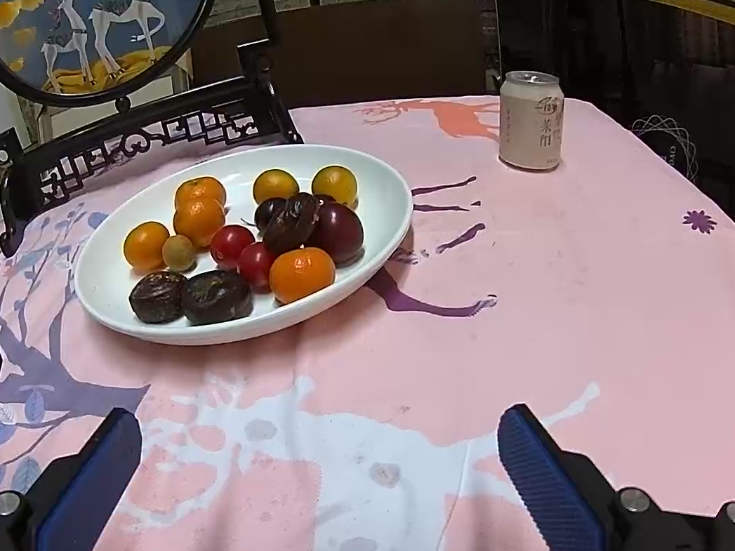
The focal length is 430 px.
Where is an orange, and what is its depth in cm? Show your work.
Pixel: (302, 271)
Opposite edges: (270, 285), (332, 260)
Apparent size = sqrt((332 - 270)^2 + (285 - 260)^2) = 67 px
Physical size: about 3.8 cm
Distance = focal length * physical size / apparent size = 430 * 3.8 / 67 = 24.4 cm
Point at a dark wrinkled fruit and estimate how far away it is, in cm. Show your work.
Pixel: (217, 296)
Opposite edges: (182, 303), (250, 290)
Apparent size = sqrt((250 - 182)^2 + (303 - 290)^2) = 69 px
Physical size: about 4.1 cm
Distance = focal length * physical size / apparent size = 430 * 4.1 / 69 = 25.6 cm
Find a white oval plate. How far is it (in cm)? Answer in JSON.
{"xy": [104, 277], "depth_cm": 30.4}
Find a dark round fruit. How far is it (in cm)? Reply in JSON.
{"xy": [338, 233], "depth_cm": 26.9}
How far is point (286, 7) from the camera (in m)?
1.030
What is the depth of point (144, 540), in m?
0.160
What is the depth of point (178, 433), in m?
0.207
